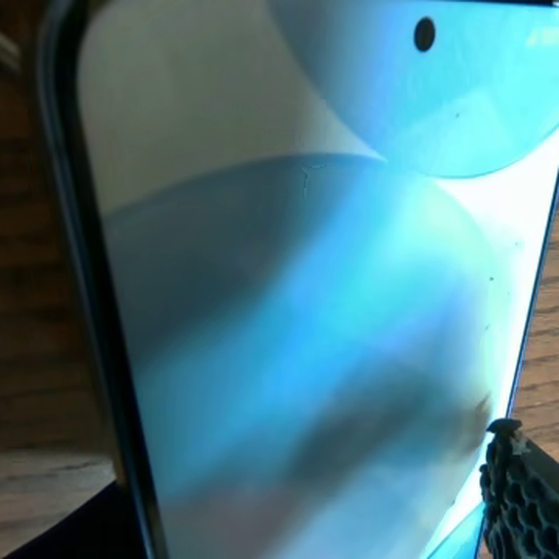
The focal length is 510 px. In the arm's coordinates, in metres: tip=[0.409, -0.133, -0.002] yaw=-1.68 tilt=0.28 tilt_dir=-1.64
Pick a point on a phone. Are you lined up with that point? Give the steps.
Phone: at (306, 145)
Going straight down, the gripper lands at: (322, 459)
Gap right in the picture ≈ -0.003 m
Gap up in the picture ≈ 0.059 m
Picture right, in the arm's axes = (cos(yaw), sin(yaw)) = (cos(-1.68), sin(-1.68)) = (-0.109, -0.994)
Picture up, in the arm's axes = (-sin(yaw), cos(yaw)) = (0.994, -0.109)
Move = gap right × picture right + gap up × picture up = -0.003 × (-0.109, -0.994) + 0.059 × (0.994, -0.109) = (0.059, -0.003) m
New position = tip + move = (0.409, -0.133) + (0.059, -0.003) = (0.468, -0.136) m
Distance to move = √(0.059² + (-0.003)²) = 0.059 m
Lined up (within 0.02 m)? 0.059 ≥ 0.02, so no
